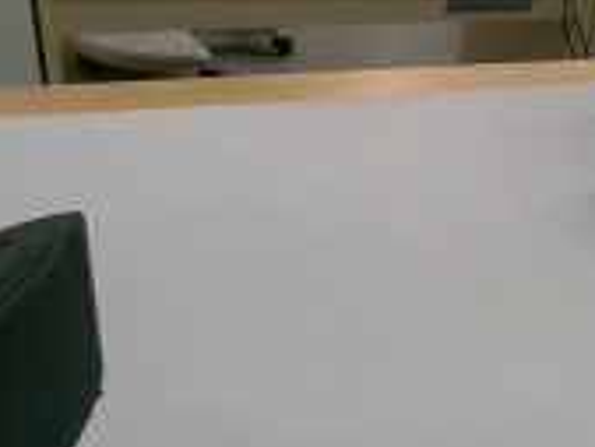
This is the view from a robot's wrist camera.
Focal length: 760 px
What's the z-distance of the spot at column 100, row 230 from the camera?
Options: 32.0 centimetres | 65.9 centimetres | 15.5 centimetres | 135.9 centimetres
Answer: 32.0 centimetres
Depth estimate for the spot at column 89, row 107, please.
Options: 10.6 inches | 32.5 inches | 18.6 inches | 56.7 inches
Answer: 18.6 inches
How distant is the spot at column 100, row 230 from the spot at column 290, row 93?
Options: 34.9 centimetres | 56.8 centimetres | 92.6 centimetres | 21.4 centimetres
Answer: 21.4 centimetres
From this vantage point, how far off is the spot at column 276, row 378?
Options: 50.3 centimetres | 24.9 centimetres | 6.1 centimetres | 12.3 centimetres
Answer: 24.9 centimetres
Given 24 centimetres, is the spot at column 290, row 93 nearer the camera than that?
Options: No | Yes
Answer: No
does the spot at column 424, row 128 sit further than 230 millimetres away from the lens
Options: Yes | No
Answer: Yes
